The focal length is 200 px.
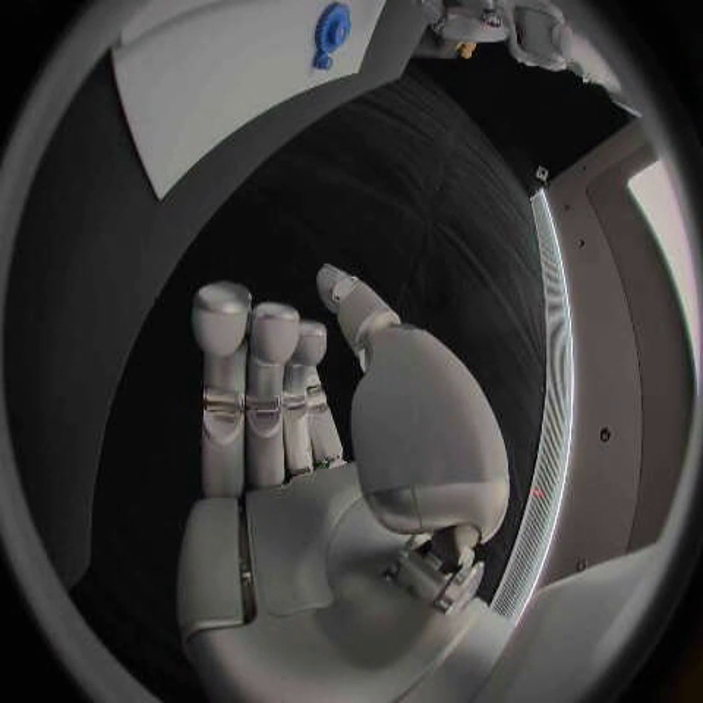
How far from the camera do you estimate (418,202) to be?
0.820m

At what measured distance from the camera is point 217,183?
0.523 feet

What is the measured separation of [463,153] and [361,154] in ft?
3.330

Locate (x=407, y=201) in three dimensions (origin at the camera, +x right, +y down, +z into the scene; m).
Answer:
(0.288, -0.560, 0.794)

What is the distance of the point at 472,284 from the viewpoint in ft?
3.066

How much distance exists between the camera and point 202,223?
0.171m

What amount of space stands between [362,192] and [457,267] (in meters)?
0.575

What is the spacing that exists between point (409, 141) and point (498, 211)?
0.906 m

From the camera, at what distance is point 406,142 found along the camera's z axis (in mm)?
835

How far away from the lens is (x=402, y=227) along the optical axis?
769 mm

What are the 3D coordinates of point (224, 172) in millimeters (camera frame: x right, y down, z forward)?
(-134, -159, 159)

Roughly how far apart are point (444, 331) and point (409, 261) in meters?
0.301

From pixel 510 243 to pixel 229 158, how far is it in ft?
6.016

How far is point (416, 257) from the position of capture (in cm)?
79.3

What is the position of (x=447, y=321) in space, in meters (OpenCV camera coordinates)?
(0.472, -0.110, 0.845)

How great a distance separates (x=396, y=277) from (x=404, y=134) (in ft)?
2.586

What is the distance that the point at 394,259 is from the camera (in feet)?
2.447

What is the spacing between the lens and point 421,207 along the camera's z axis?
82.4cm
